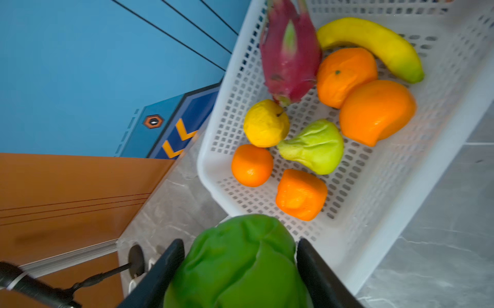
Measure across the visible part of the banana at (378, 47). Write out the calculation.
Physical span ≈ 13.0 cm
Opposite edges: (322, 26), (421, 63)
Span in pixels = √((421 − 322)² + (63 − 26)²) = 106 px
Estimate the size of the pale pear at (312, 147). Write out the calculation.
Physical span ≈ 6.5 cm
Opposite edges: (302, 130), (328, 174)
Span in pixels = √((328 − 302)² + (174 − 130)²) = 51 px
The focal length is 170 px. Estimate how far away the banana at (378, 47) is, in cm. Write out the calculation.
Depth = focal length × physical span ÷ span in pixels = 170 × 13.0 ÷ 106 = 20.8 cm
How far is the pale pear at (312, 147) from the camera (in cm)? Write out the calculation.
Depth = focal length × physical span ÷ span in pixels = 170 × 6.5 ÷ 51 = 21.7 cm
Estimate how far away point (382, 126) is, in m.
0.18
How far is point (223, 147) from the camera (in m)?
0.32
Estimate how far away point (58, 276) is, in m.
0.67
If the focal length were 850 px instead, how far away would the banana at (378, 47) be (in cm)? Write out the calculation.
Depth = focal length × physical span ÷ span in pixels = 850 × 13.0 ÷ 106 = 104.2 cm
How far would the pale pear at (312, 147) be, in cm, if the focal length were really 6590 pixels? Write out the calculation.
Depth = focal length × physical span ÷ span in pixels = 6590 × 6.5 ÷ 51 = 839.9 cm
